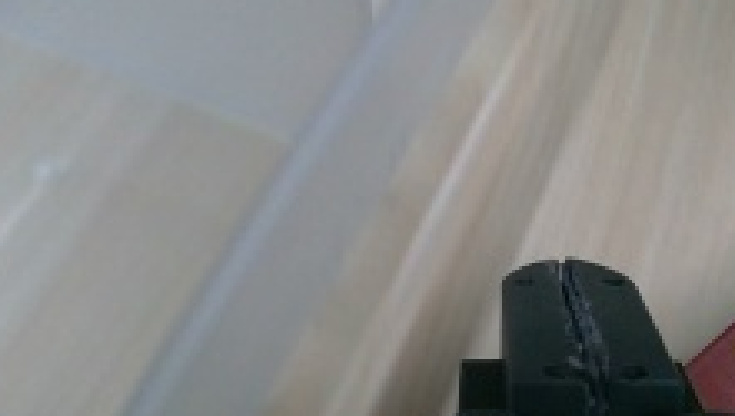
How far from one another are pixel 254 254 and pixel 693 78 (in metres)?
0.103

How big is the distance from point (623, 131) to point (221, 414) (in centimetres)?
9.8

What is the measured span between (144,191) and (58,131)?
2.5 cm

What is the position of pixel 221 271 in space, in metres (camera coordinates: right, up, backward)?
(-0.027, -0.012, -0.144)

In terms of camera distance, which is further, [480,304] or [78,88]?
[78,88]

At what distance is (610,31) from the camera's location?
0.166 meters

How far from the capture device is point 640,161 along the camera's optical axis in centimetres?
14.6

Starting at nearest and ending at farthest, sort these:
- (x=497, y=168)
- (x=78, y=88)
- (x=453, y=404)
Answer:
(x=453, y=404), (x=497, y=168), (x=78, y=88)

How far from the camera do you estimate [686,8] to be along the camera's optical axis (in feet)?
0.548

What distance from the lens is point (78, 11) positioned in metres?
0.183

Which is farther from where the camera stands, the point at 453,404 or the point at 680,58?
the point at 680,58

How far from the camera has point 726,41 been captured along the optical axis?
0.161 m

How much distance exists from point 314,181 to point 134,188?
3.6 cm

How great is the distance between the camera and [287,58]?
170 millimetres

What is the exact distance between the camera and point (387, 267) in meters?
0.141

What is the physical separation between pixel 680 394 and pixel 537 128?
0.301 feet

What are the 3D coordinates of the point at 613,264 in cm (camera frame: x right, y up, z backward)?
(4.8, -1.1, -13.5)

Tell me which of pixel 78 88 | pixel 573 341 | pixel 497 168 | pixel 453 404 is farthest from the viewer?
pixel 78 88

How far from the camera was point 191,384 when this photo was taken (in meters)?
0.132

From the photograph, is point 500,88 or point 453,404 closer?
point 453,404

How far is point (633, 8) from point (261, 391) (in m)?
0.121

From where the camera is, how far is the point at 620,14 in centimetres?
16.8

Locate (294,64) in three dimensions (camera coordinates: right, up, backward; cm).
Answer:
(-1.5, 3.1, -16.9)
